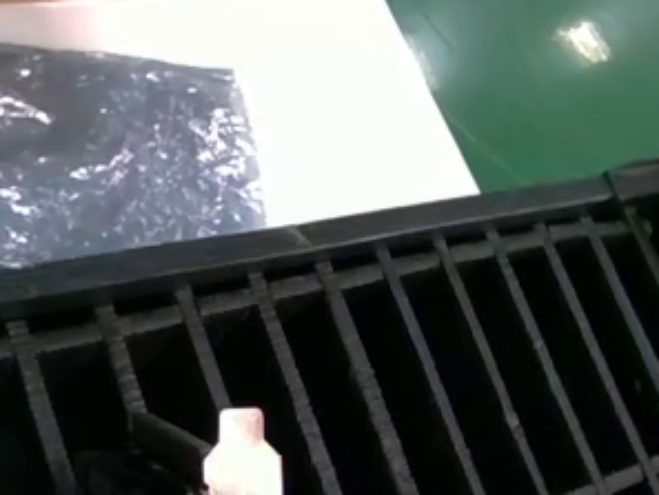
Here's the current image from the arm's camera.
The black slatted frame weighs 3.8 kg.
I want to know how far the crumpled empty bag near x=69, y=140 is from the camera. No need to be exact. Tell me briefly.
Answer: 519 mm from the camera.
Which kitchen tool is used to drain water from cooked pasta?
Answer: A colander
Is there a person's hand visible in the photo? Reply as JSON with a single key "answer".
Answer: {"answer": "no"}
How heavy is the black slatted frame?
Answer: The black slatted frame weighs 3.8 kg.
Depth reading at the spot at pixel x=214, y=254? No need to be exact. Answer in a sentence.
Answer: I'd say 376 mm.
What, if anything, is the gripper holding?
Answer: The gripper doesn't appear to be holding anything.
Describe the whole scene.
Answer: A black slatted frame, like a rack or crate, fills the lower part of the view, with a pale, brightly lit tip in front of it. Beyond it is a bright white surface with a shiny, crinkled grey plastic sheet or bag on it. A glossy green floor shows at the top right.
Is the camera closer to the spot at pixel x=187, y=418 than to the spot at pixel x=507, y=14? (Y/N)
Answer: Y
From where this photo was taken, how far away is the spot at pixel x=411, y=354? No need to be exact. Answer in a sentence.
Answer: It's roughly 441 mm from the lens.
